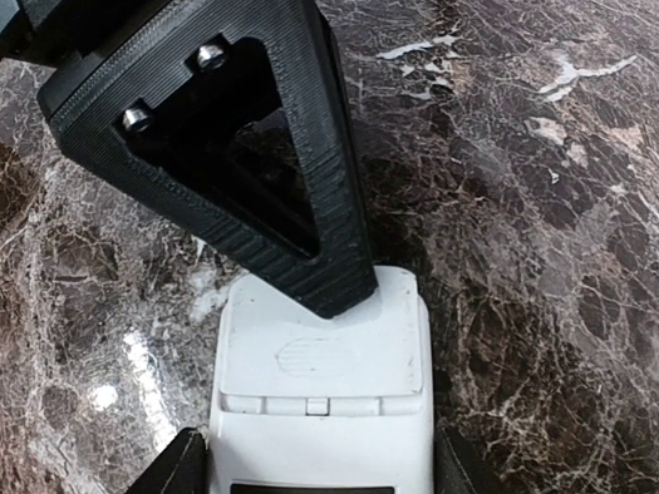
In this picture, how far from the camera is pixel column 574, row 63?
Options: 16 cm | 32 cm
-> 16 cm
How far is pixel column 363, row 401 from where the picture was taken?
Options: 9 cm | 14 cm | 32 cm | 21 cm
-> 9 cm
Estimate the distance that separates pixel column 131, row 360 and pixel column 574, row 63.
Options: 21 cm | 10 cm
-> 21 cm
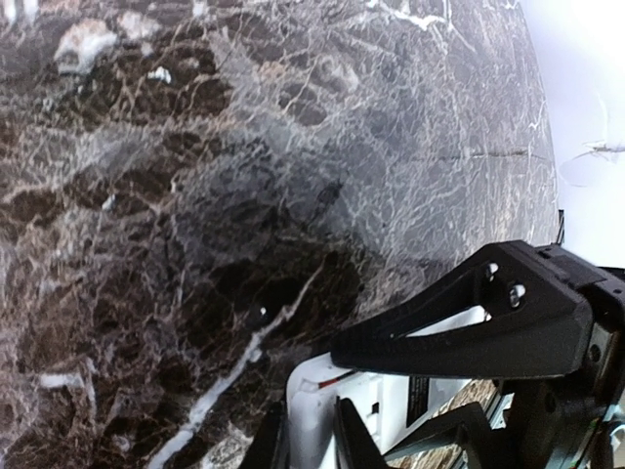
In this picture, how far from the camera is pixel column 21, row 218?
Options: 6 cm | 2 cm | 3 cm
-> 6 cm
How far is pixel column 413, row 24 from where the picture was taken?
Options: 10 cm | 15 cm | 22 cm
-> 15 cm
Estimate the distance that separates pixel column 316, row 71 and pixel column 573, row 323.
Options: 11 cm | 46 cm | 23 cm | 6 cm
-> 11 cm
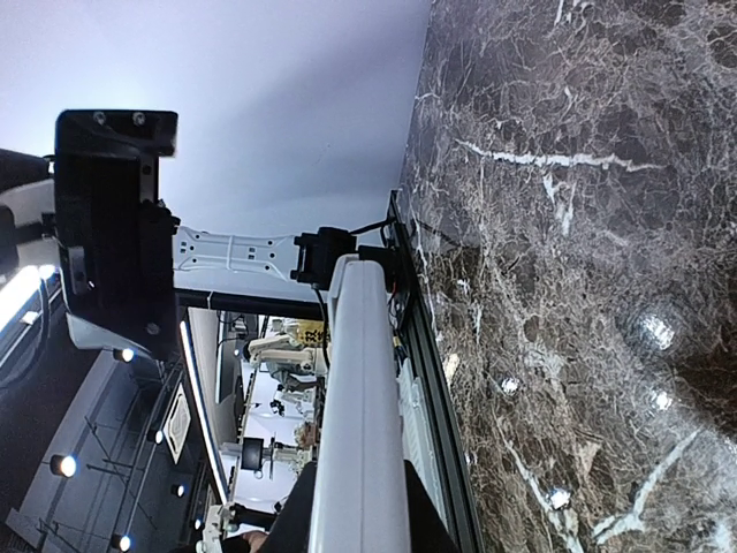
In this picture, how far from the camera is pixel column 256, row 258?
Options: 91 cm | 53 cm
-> 53 cm
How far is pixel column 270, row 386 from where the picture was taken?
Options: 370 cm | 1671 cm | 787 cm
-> 370 cm
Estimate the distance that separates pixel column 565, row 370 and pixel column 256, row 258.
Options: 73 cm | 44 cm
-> 44 cm
